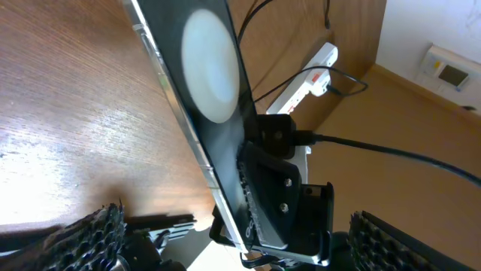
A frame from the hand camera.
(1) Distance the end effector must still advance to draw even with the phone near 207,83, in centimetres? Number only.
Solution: 4.8
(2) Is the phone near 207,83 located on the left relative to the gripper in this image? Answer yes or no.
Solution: Yes.
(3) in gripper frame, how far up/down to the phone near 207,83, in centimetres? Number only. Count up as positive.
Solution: 4.3
